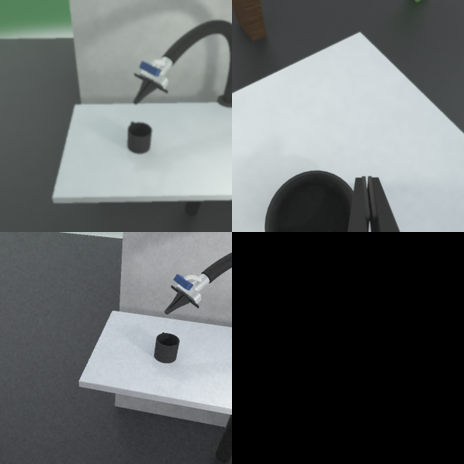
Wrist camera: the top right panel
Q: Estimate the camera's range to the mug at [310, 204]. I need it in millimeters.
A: 268
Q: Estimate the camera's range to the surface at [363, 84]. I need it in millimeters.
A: 374
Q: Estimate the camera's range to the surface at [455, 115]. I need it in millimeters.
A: 1558
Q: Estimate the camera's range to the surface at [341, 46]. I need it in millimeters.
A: 404
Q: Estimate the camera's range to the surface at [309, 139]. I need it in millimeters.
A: 309
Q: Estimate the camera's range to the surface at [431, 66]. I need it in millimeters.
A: 1742
